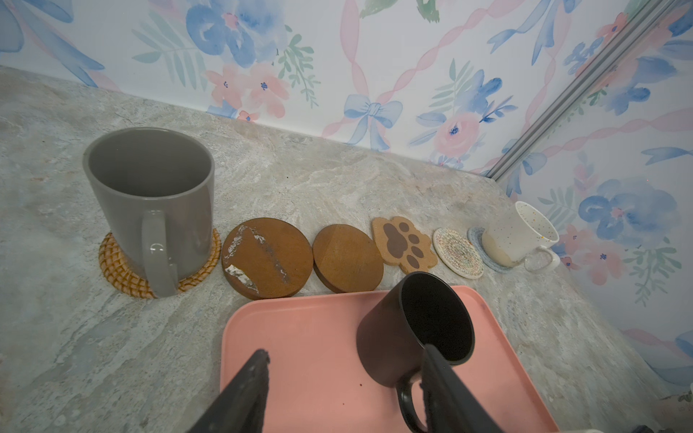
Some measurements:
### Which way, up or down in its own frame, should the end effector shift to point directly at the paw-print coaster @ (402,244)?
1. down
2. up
1. down

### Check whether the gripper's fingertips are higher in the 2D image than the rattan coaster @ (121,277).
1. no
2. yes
1. no

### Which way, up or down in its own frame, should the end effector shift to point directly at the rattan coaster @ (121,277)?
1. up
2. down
2. down

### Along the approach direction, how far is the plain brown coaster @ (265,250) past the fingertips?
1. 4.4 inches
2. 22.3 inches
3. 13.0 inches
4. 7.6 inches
4. 7.6 inches

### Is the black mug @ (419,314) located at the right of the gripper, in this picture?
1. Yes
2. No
1. Yes

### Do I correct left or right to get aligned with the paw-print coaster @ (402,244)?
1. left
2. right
2. right

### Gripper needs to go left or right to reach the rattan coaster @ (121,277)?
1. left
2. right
1. left

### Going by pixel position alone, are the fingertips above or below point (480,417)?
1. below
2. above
2. above

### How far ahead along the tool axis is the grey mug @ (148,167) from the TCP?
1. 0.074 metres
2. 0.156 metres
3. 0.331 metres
2. 0.156 metres

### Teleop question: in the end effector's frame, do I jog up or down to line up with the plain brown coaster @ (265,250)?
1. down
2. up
1. down

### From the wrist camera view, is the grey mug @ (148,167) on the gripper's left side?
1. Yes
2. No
1. Yes

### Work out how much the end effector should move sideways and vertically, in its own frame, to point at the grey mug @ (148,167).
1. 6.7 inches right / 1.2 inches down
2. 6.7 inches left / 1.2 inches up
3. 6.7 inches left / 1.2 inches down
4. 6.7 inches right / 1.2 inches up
2. 6.7 inches left / 1.2 inches up

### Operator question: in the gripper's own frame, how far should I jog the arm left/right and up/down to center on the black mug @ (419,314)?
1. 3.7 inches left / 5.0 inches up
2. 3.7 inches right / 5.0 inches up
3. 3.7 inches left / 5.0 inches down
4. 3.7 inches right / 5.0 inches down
4. 3.7 inches right / 5.0 inches down

